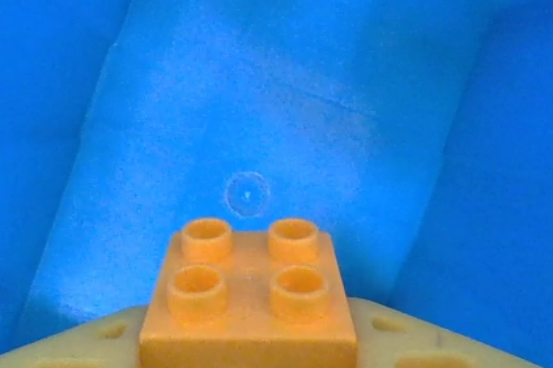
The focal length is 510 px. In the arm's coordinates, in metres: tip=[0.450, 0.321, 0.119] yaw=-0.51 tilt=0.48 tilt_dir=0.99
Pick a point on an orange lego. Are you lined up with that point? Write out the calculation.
Orange lego: pixel (251, 279)
Where the gripper would land: (246, 329)
Error right in the image ≈ 0.001 m
Error up in the image ≈ 0.011 m
Image right, in the arm's axes = (cos(yaw), sin(yaw)) = (cos(-0.51), sin(-0.51)) = (0.873, -0.488)
Image up, in the arm's axes = (-sin(yaw), cos(yaw)) = (0.488, 0.873)
Move = error right × image right + error up × image up = 0.001 × (0.873, -0.488) + 0.011 × (0.488, 0.873) = (0.006, 0.009) m
New position = tip + move = (0.450, 0.321) + (0.006, 0.009) = (0.456, 0.330) m
Distance to move = √(0.006² + 0.009²) = 0.011 m
Lined up (within 0.02 m)? 0.011 < 0.02, so yes
